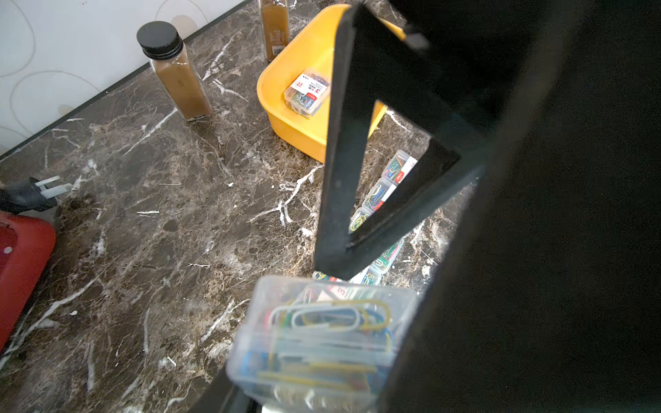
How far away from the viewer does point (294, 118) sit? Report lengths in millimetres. about 358 millimetres
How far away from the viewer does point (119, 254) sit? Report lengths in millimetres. about 273 millimetres
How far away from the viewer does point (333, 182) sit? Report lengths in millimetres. about 71 millimetres
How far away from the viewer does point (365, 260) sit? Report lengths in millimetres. about 87 millimetres
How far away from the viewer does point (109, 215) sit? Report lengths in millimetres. about 287 millimetres
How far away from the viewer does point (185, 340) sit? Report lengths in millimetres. about 250 millimetres
